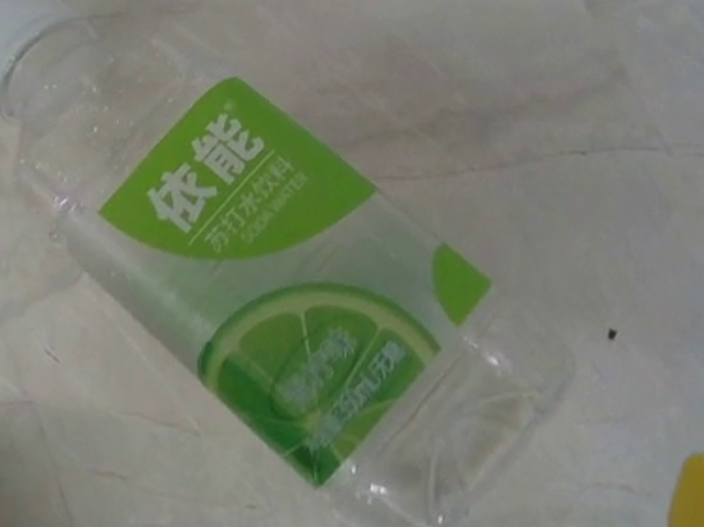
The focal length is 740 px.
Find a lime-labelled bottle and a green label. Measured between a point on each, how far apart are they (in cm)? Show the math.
Lime-labelled bottle: pixel (345, 330), depth ≈ 14.4 cm
Green label: pixel (236, 183), depth ≈ 15.2 cm
Gap across the image ≈ 3.6 cm
Depth gap = 15.2 - 14.4 = 0.8 cm
Total distance = √(gap across the image² + depth gap²) = √(3.6² + 0.8²) = 3.7 cm
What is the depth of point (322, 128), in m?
0.212
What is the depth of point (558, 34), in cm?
21.1
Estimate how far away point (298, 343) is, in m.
0.144
